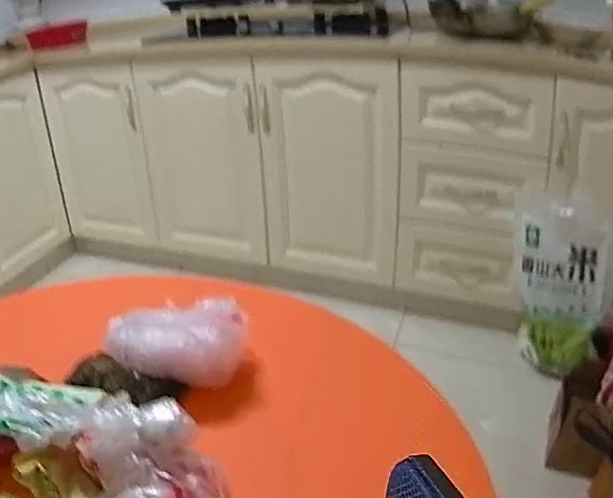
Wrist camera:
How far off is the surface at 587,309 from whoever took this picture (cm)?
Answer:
134.7 centimeters from the camera.
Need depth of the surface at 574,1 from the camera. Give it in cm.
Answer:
Maybe 159.4 centimeters.
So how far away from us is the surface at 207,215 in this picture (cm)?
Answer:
It's roughly 174.8 centimeters from the lens.
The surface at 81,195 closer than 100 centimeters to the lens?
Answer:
Nope.
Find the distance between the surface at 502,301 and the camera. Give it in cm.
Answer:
It's about 155.5 centimeters away.
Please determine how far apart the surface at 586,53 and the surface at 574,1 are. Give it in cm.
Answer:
39.3 centimeters or so.
